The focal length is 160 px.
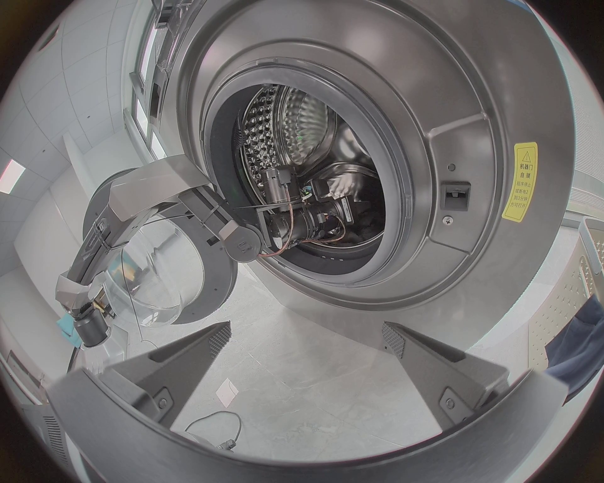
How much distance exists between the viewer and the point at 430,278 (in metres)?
0.143

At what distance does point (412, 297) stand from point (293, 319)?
0.507 meters

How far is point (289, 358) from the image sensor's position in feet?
1.547

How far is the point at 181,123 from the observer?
20.0 centimetres

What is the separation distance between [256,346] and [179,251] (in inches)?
18.17

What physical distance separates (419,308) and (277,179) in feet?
0.869

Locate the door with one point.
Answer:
(157, 277)

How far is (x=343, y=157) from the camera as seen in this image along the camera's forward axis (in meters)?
0.396

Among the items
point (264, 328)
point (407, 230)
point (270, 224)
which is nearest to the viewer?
point (407, 230)

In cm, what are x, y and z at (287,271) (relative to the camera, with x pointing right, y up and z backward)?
(-3.5, -7.1, -36.9)

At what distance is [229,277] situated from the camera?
0.391 metres

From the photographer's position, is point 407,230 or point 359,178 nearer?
point 407,230

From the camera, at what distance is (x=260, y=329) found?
1.990ft

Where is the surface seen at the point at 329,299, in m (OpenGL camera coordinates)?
(0.057, -0.123, -0.325)

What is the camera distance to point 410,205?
113 millimetres

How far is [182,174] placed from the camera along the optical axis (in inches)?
7.38

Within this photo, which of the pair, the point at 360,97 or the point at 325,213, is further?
the point at 325,213

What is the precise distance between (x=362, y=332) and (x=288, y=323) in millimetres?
326
